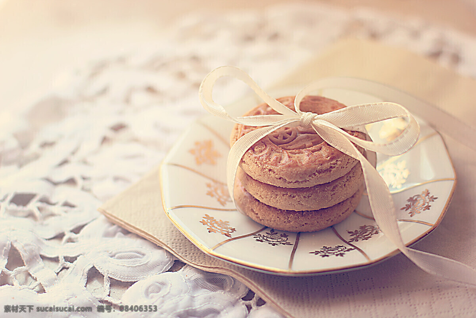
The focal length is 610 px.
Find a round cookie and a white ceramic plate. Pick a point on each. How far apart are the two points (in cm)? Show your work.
Round cookie: at (294, 149), depth ≈ 29.1 cm
White ceramic plate: at (306, 249), depth ≈ 28.2 cm
Difference in the image plane ≈ 4.7 cm
Depth difference = 29.1 − 28.2 = 0.9 cm
Straight-line distance = √(difference in the image plane² + depth difference²) = √(4.7² + 0.9²) = 4.8 cm
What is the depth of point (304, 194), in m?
0.284
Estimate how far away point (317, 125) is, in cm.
29.1
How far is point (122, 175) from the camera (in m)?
0.359
